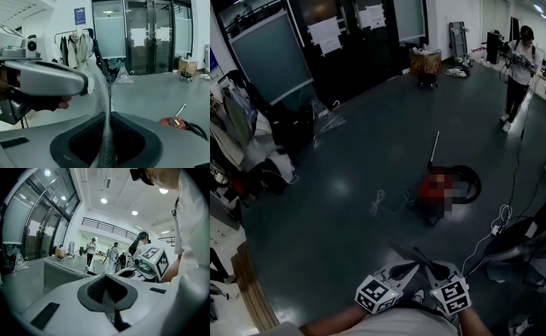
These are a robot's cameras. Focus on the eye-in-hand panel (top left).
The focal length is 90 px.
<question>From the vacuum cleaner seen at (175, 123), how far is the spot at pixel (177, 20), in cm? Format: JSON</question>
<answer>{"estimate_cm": 337.9}</answer>
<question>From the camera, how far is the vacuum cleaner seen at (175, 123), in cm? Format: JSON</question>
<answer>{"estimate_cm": 68.5}</answer>
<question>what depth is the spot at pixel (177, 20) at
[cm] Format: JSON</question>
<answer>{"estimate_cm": 203.4}</answer>
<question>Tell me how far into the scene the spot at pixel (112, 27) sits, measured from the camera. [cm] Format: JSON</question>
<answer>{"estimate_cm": 229.8}</answer>
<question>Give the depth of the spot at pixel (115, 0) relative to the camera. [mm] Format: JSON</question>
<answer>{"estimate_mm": 1924}</answer>
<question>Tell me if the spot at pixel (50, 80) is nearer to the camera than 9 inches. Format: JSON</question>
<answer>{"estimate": true}</answer>
